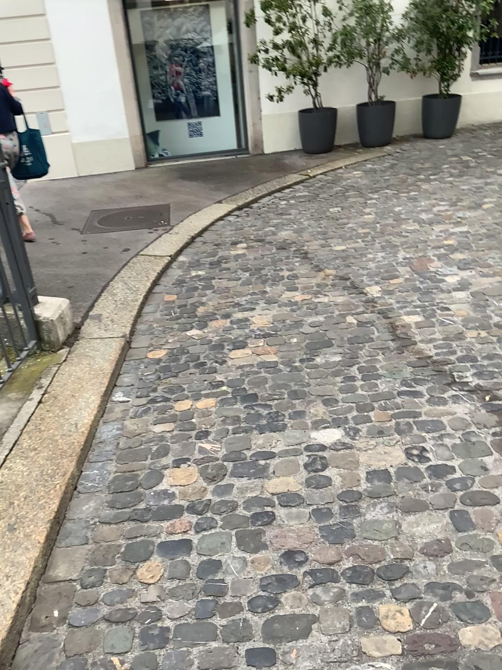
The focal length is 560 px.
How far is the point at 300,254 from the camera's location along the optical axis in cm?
445

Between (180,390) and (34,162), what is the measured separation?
1.49 meters

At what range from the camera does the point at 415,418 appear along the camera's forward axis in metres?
2.39

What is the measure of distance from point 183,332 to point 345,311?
99 centimetres

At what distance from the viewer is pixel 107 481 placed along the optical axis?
2.23 metres

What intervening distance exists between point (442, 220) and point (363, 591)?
12.1 ft

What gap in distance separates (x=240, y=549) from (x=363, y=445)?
690 millimetres

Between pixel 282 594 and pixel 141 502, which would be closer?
pixel 282 594

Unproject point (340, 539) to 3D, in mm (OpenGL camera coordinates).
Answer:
(300, -704, -1857)

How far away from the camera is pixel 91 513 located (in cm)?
208

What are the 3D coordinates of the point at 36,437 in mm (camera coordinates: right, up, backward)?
(-933, -478, -2439)

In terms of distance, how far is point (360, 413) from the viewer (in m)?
2.45

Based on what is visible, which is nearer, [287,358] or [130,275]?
[287,358]

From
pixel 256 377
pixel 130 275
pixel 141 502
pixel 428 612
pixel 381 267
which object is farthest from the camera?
pixel 130 275

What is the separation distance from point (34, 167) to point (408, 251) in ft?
8.71

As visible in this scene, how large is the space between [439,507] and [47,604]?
1338 mm

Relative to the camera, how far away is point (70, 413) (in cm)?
259

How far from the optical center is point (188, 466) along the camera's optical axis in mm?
2271

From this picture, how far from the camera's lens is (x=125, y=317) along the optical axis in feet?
11.8

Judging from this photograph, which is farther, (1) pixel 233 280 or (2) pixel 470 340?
(1) pixel 233 280

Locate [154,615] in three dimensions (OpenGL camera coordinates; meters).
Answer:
(-0.29, -0.86, -1.68)

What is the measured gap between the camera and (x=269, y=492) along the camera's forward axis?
2.09 m

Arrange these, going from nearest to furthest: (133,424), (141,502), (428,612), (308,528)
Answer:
(428,612) < (308,528) < (141,502) < (133,424)
